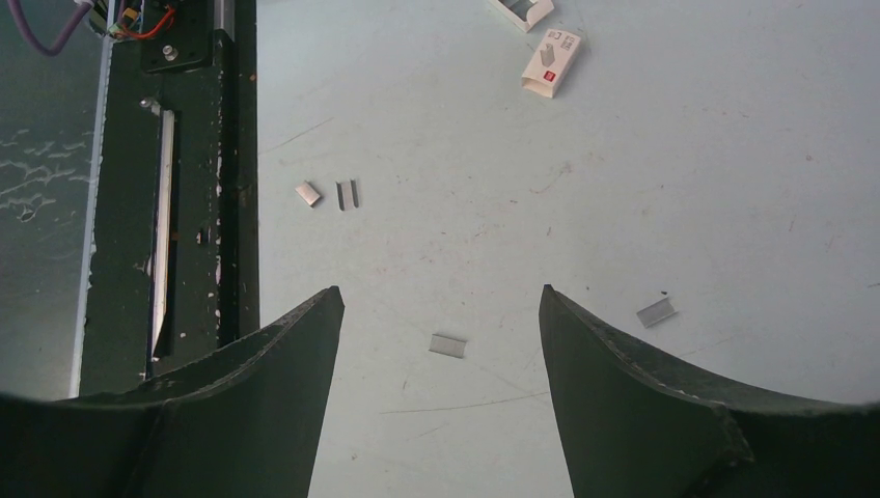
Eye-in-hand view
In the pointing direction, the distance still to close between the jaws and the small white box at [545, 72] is 270 mm.
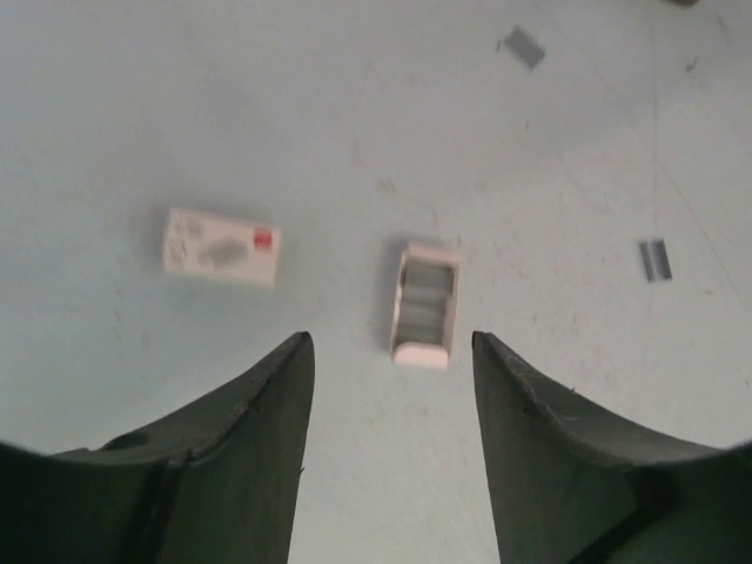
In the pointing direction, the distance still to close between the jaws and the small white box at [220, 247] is 91 mm.
